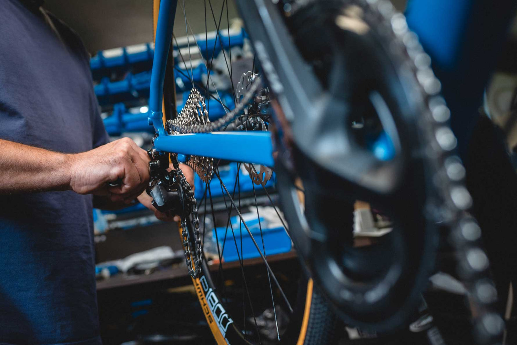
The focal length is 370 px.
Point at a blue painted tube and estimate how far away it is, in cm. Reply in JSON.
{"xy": [222, 145], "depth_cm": 40.0}
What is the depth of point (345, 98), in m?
0.264
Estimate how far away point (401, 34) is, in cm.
24.0
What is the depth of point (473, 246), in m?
0.229
